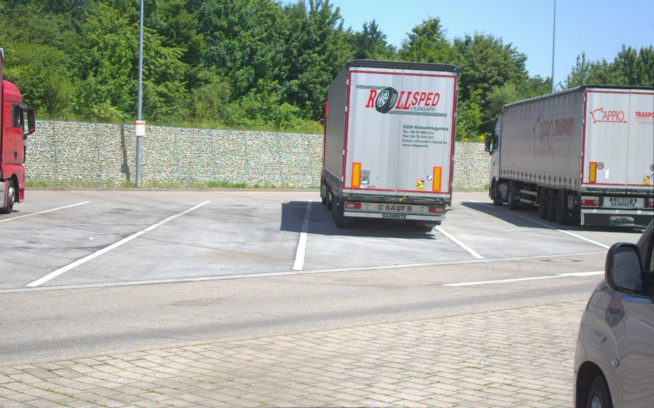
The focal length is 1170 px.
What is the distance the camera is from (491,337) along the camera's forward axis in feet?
33.6

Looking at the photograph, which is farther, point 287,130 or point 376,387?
point 287,130

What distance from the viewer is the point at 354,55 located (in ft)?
202

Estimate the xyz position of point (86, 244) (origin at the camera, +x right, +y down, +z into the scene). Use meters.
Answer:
(-4.44, 0.84, 21.73)

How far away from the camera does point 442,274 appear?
61.3 feet

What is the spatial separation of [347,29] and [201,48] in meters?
10.7

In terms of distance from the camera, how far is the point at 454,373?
8391 mm

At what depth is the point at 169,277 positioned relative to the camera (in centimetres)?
1713

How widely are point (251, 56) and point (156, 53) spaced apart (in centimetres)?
634

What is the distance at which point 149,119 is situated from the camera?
4777cm

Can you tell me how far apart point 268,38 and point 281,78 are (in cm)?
221

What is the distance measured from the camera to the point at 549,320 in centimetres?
1155

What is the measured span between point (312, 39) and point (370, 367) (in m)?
52.4

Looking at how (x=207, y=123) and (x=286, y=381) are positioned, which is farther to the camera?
(x=207, y=123)

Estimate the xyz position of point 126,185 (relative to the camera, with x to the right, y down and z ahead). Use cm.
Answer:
(-787, -55, 4637)

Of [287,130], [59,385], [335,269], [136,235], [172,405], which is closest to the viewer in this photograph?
[172,405]

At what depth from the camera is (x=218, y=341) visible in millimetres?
10268

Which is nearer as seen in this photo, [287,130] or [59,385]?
[59,385]

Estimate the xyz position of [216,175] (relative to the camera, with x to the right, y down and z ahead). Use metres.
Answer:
(-4.76, -1.08, 51.23)

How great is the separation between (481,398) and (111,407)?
240 centimetres

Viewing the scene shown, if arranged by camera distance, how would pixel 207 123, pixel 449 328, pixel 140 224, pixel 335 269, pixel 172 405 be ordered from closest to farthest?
1. pixel 172 405
2. pixel 449 328
3. pixel 335 269
4. pixel 140 224
5. pixel 207 123

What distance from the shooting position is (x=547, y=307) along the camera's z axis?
1237 centimetres

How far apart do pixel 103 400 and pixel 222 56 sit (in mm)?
49879
